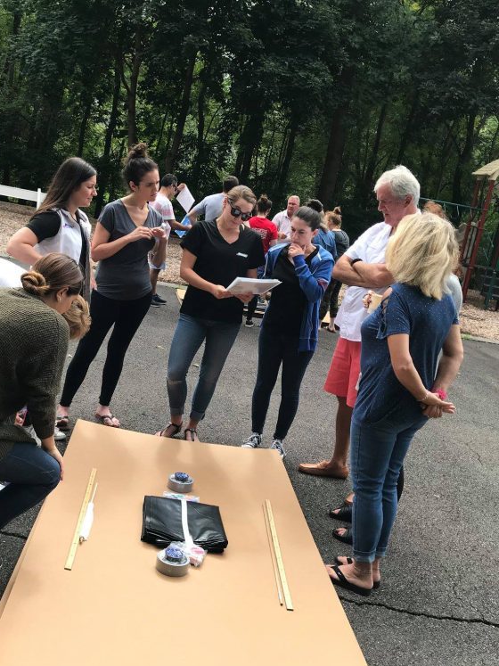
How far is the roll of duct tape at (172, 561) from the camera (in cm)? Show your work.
Edge pixels: (155, 563), (190, 563)
Physical size ~ 14.1 cm
Apparent size = 190 - 155 = 35 px
Focal length ~ 660 px
Depth = focal length * physical size / apparent size = 660 * 14.1 / 35 = 265.9 cm
